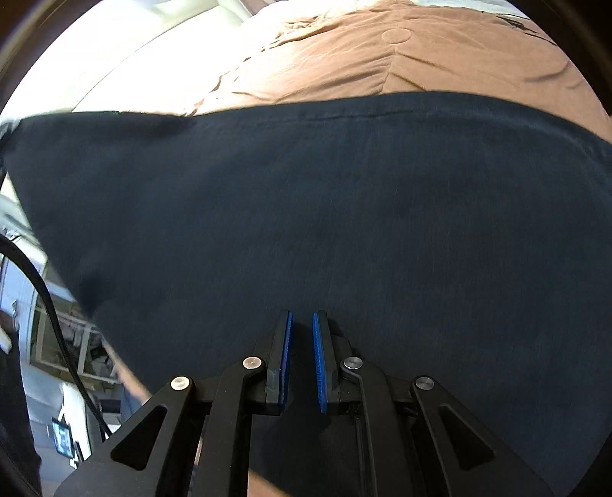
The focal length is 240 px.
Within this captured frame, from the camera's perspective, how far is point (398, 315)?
10.9cm

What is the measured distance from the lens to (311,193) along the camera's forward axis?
0.14 metres

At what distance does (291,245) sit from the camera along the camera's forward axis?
13.6 cm

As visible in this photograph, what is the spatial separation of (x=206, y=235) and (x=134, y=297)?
0.267ft

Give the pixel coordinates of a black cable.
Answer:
[42,291]

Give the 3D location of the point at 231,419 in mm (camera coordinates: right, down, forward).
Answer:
(-20, 45, 53)

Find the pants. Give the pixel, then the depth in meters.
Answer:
(344, 210), 0.135 meters

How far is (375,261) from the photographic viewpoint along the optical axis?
0.12m

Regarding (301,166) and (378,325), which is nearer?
(378,325)

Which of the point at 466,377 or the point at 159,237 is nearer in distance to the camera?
the point at 466,377

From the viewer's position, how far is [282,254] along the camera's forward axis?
0.14m

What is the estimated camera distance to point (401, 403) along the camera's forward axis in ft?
0.21

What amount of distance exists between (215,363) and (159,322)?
0.06m

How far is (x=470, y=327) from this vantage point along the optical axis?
0.312 ft

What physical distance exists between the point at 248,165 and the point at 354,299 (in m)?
0.12

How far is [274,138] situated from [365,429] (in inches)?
7.60

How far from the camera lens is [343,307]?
118mm

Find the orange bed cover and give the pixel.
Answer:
[383, 57]

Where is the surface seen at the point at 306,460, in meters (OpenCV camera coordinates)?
(0.001, 0.106, 0.090)
